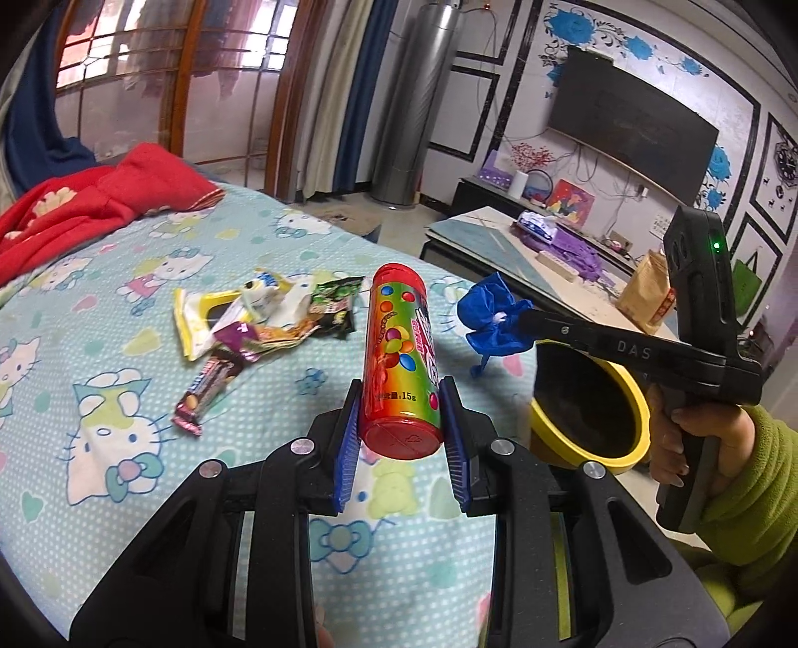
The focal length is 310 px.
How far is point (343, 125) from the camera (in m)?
1.778
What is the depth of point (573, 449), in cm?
28.4
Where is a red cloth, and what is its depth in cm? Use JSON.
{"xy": [150, 178], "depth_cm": 32.6}
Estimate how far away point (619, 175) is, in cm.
159.5
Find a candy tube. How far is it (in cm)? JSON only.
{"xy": [400, 412], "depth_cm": 9.5}
